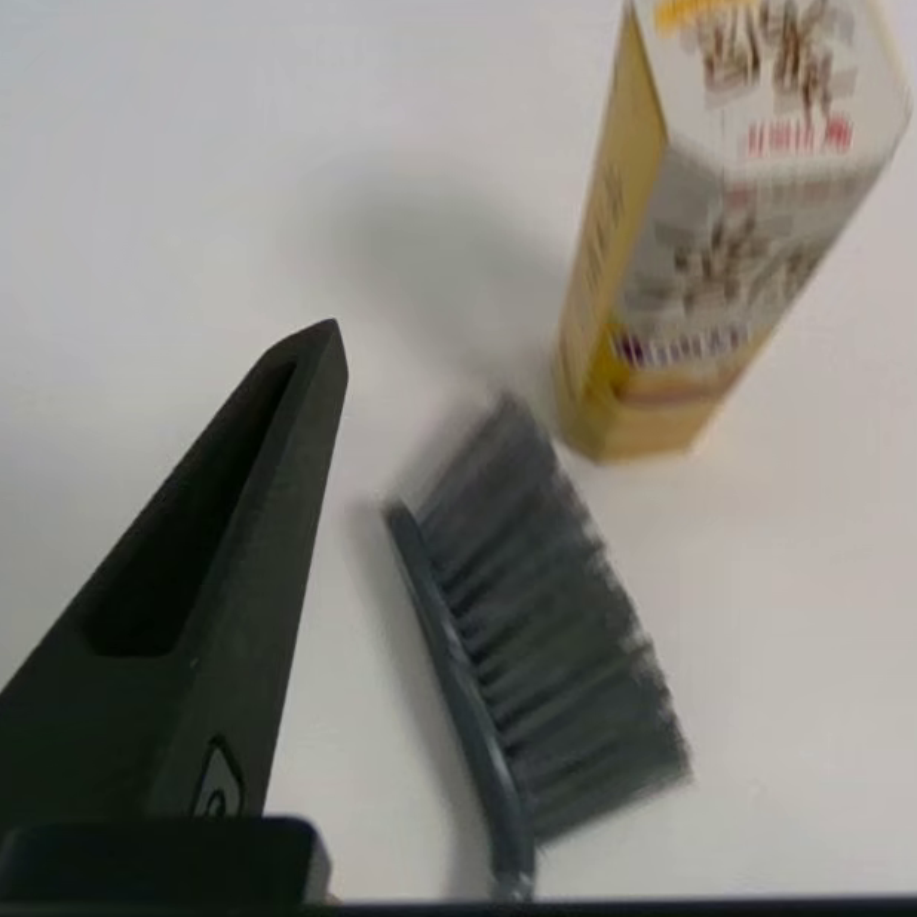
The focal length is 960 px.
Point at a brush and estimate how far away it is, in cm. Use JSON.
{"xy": [552, 681], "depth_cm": 33.6}
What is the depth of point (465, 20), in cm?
51.6
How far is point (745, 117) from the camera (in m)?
0.217
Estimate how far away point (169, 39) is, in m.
0.491
